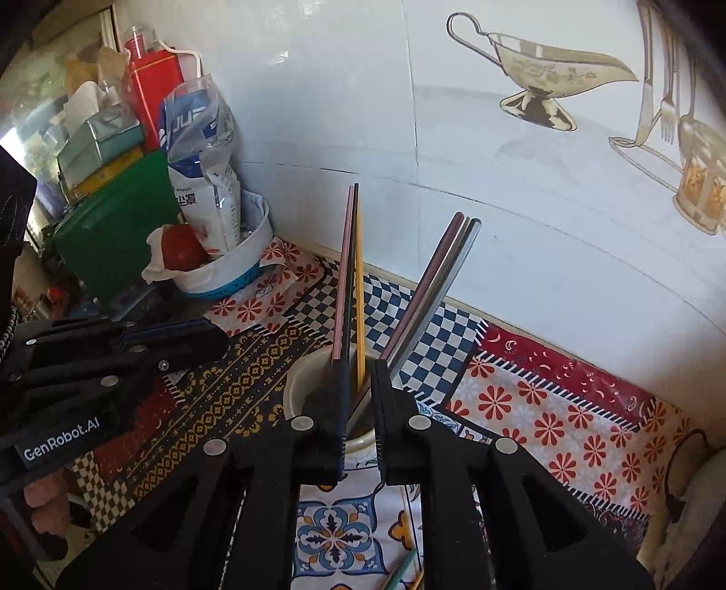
1. How far back from the lens is pixel (254, 466)? [centimeters] Round it.
6 cm
2. Say the depth of pixel (496, 483). [centimeters] Round it.
5 cm
3. I wonder if pixel (390, 81) is further away from the camera than pixel (167, 134).
Nope
